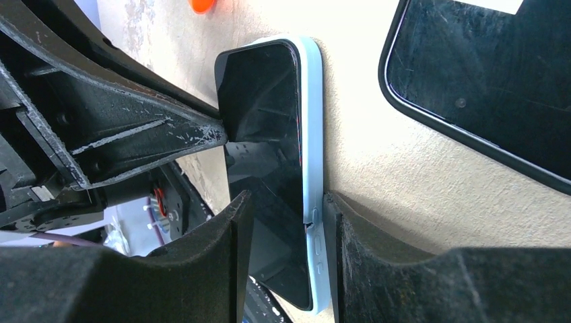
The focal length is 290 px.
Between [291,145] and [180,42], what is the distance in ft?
0.553

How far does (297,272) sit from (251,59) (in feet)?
0.380

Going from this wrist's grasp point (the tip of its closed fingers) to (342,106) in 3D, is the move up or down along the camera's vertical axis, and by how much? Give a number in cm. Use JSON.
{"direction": "up", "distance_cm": 4.2}

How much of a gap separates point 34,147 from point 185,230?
0.706 feet

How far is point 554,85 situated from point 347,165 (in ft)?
0.263

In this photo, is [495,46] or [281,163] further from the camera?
[281,163]

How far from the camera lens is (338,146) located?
0.139 metres

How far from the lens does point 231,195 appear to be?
0.197 meters

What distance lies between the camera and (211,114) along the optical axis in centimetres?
18.3

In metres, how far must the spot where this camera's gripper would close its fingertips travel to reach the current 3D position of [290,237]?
0.024

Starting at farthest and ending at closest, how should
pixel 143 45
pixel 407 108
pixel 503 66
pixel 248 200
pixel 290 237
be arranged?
pixel 143 45, pixel 290 237, pixel 248 200, pixel 407 108, pixel 503 66

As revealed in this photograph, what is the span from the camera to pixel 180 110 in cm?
15.6

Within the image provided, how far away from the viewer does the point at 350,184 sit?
0.139 m

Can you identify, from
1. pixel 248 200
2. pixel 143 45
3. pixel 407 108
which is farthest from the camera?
pixel 143 45

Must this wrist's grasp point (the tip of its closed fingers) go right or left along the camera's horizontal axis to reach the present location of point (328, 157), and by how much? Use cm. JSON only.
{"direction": "right", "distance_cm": 2.0}

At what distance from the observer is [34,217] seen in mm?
272

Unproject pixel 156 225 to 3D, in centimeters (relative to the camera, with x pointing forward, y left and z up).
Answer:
(43.6, 20.1, -8.9)

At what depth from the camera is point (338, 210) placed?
0.112 meters

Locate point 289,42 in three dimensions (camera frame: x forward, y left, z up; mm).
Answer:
(127, 1, 54)

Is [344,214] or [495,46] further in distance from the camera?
[344,214]

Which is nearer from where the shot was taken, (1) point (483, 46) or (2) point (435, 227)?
(1) point (483, 46)

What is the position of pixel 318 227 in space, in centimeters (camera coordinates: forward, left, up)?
(14.8, -1.4, -3.1)

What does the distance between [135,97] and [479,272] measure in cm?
15.7

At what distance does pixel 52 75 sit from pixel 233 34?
98 mm

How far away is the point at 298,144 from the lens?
13.6 cm

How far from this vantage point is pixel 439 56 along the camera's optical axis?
85mm

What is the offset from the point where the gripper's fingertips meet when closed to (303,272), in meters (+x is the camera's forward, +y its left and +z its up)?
(0.007, -0.008, -0.042)
